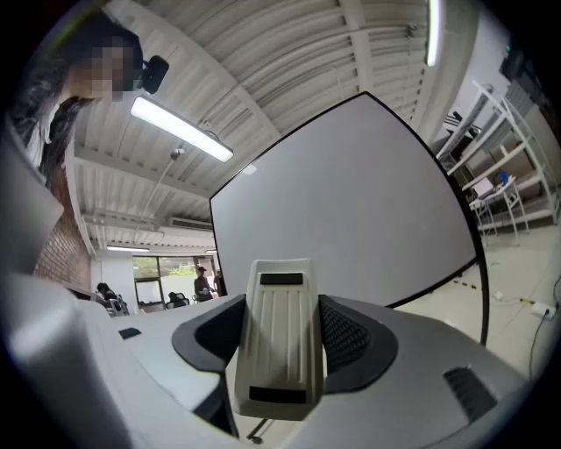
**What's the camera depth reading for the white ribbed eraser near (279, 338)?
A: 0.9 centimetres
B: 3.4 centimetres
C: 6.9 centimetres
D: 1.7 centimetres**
C: 6.9 centimetres

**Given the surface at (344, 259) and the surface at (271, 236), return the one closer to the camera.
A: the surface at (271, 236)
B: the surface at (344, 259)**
B: the surface at (344, 259)

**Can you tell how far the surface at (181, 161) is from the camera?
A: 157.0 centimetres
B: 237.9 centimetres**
A: 157.0 centimetres

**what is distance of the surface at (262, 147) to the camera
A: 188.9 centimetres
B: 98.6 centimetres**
A: 188.9 centimetres

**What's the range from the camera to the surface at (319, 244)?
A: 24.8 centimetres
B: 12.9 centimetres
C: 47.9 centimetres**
C: 47.9 centimetres

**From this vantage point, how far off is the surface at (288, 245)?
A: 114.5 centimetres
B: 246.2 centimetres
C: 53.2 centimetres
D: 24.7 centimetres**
C: 53.2 centimetres

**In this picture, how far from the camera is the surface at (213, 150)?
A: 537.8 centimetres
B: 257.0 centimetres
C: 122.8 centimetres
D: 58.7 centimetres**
C: 122.8 centimetres

